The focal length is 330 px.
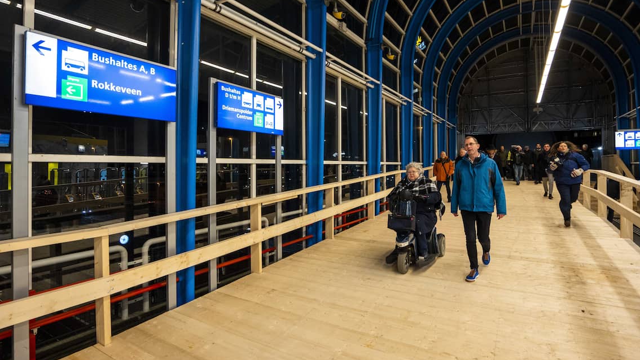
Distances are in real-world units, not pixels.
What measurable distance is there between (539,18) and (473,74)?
6688mm

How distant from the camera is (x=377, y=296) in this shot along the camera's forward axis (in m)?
3.45

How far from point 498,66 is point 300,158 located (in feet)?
74.1

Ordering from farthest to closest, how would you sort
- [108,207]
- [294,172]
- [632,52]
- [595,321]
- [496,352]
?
[632,52] > [294,172] > [108,207] > [595,321] > [496,352]

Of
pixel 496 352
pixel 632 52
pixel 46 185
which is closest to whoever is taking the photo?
pixel 496 352

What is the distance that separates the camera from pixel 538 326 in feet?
9.05

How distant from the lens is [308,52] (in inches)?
245

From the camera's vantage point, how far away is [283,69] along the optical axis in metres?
6.22

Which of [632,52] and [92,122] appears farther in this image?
[632,52]

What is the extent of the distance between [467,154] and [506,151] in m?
25.8

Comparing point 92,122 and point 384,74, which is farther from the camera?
point 384,74

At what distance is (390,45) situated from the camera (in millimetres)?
10572

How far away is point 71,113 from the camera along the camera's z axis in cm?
308

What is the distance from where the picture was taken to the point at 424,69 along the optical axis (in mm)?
14575

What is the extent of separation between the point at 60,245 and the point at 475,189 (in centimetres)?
585

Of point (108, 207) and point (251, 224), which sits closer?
point (251, 224)

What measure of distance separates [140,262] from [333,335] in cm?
285

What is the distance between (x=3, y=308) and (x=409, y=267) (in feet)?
12.7

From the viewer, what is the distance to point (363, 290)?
361cm

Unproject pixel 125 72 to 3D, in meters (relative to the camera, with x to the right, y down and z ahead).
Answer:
(-1.85, -1.02, 3.10)

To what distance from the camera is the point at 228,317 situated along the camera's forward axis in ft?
9.94

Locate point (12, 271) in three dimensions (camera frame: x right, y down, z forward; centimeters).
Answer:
(-232, 69, 244)

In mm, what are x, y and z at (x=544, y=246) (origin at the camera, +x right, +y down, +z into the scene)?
(3471, 1032, 5131)
